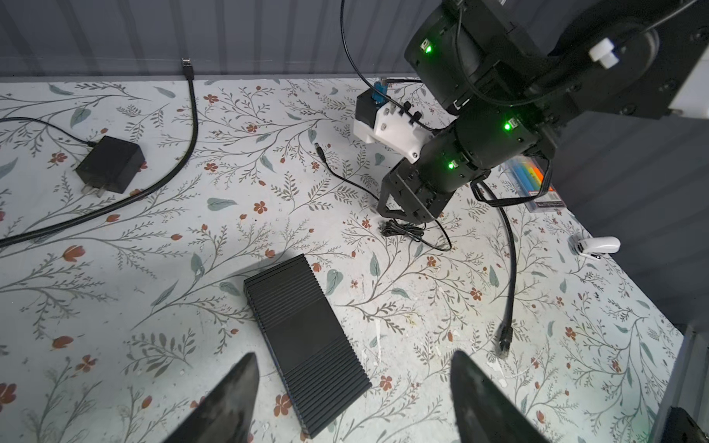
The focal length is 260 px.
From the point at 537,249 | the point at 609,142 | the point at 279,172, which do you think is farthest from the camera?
the point at 609,142

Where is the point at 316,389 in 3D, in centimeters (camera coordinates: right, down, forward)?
(-3.4, 13.7, 23.2)

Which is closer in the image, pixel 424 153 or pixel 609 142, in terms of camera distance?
pixel 424 153

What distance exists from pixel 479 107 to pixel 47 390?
15.44 inches

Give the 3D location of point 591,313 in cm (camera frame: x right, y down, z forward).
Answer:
(38.7, 13.9, 42.9)

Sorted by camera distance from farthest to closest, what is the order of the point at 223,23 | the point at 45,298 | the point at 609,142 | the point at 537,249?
the point at 609,142
the point at 537,249
the point at 223,23
the point at 45,298

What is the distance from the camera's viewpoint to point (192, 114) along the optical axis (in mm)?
362

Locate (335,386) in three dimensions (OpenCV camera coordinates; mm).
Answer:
(-17, 139, 238)

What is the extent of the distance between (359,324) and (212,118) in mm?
333

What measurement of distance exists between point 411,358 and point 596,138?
0.576 m

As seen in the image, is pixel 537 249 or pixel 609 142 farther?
pixel 609 142

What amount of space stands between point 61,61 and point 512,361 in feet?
2.270

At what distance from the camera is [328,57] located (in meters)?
0.532

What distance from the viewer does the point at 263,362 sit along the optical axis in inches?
9.89

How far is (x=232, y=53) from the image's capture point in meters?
0.437

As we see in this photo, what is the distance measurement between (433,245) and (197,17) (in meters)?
0.464

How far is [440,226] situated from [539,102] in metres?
0.252

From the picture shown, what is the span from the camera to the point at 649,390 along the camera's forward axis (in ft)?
1.279

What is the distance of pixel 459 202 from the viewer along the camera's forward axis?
461 millimetres

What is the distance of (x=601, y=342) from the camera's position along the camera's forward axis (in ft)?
1.332

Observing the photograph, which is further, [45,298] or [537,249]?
[537,249]

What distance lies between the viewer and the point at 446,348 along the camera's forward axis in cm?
31.9

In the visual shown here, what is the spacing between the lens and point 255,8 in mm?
401
